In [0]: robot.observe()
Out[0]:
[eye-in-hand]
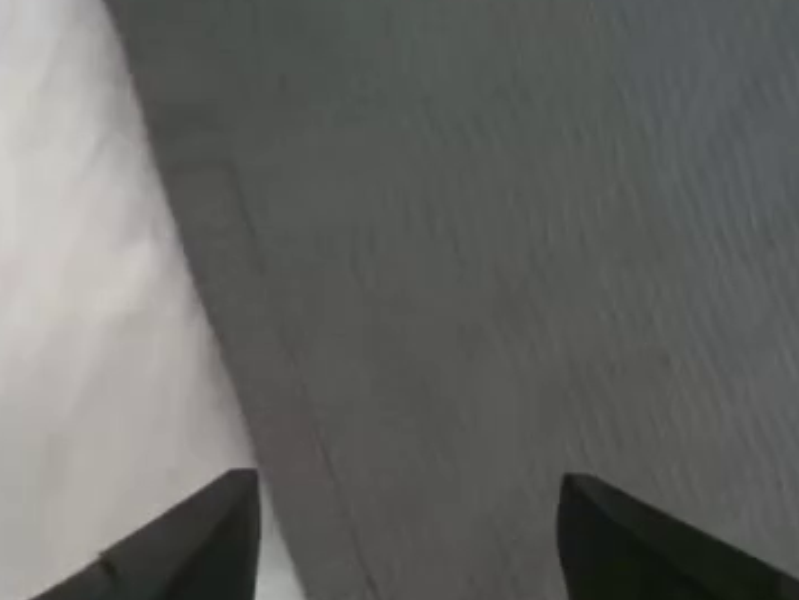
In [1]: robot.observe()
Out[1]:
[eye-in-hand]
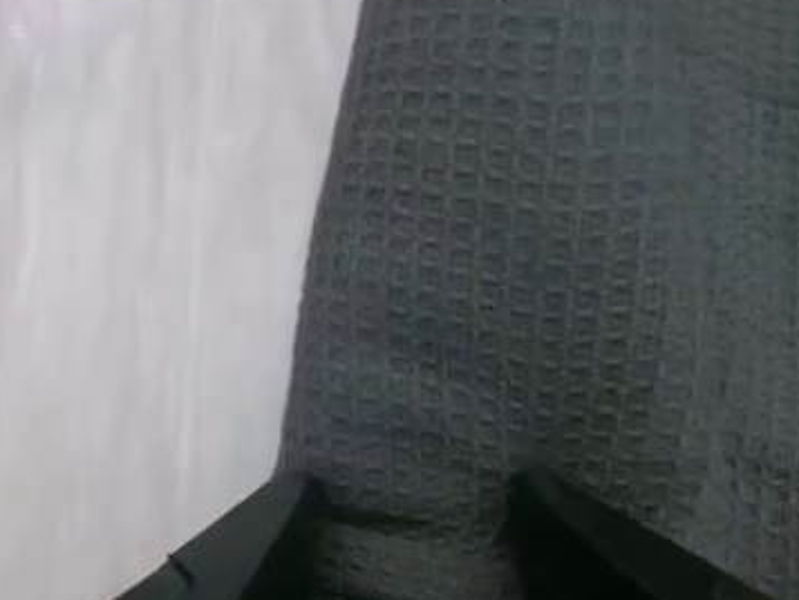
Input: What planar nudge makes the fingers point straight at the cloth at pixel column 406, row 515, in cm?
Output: left by 0.2 cm, then down by 0.1 cm
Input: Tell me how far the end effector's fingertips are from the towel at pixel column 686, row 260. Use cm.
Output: 5.4 cm
